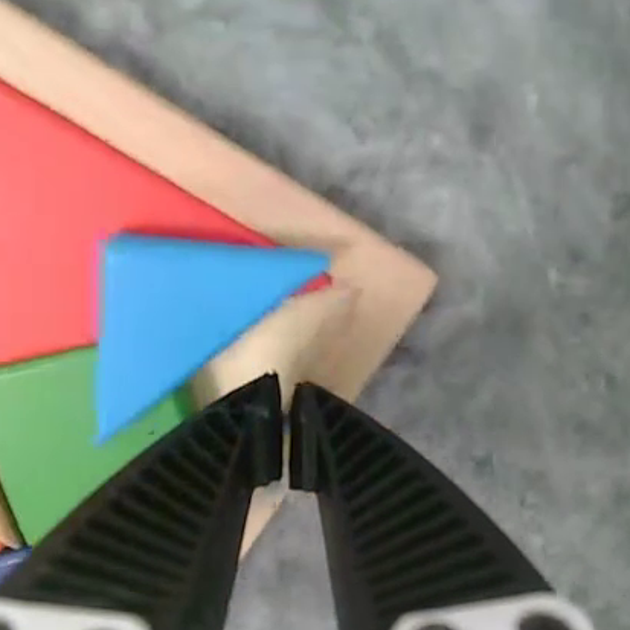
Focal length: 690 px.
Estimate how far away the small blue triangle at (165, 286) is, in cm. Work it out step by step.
Real size ≈ 2.5 cm
Opposite edges: (126, 234), (216, 353)
Size in the image = sqrt((216 - 126)^2 + (353 - 234)^2) = 149 px
Depth = focal length * real size / size in the image = 690 * 2.5 / 149 = 11.6 cm
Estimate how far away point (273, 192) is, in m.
0.12
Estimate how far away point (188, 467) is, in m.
0.10
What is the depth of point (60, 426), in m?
0.12
